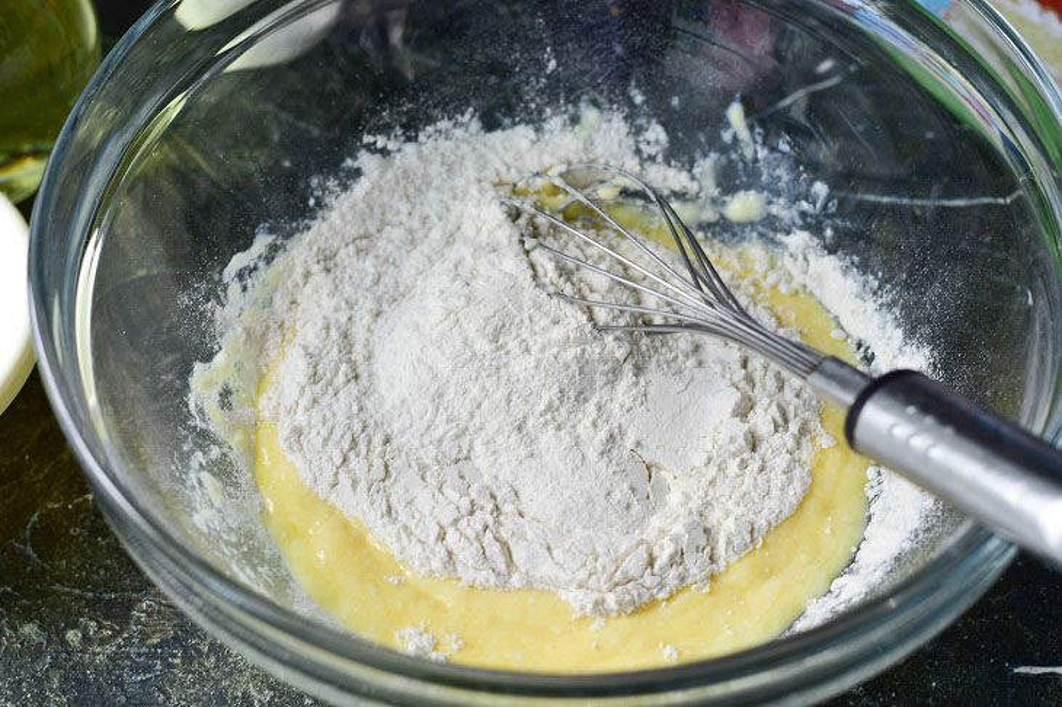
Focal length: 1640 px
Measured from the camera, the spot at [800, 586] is 35.2 cm away.
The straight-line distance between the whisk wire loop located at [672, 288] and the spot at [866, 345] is 6.1 cm.
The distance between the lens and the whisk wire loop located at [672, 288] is 35.8 cm.
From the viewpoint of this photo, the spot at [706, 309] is 36.1 cm away.
